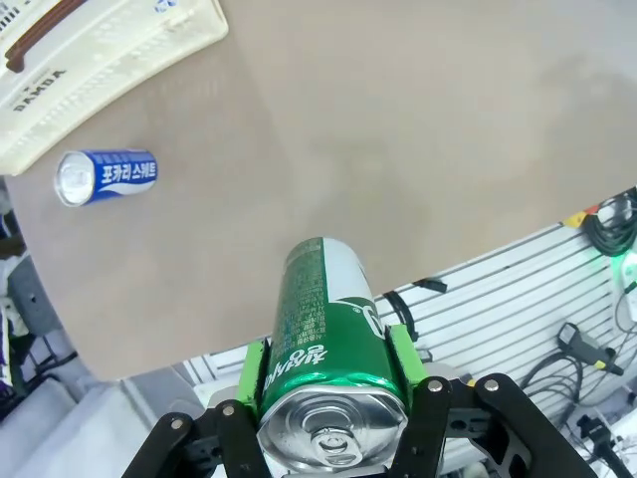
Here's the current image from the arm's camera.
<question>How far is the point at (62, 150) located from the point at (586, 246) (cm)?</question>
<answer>87.1</answer>
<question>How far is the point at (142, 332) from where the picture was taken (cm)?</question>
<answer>44.9</answer>
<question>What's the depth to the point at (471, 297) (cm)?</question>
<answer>57.0</answer>
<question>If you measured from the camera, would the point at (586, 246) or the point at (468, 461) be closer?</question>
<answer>point at (586, 246)</answer>
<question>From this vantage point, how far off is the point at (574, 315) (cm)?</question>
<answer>57.0</answer>
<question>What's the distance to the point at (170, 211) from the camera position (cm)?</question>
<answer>41.2</answer>
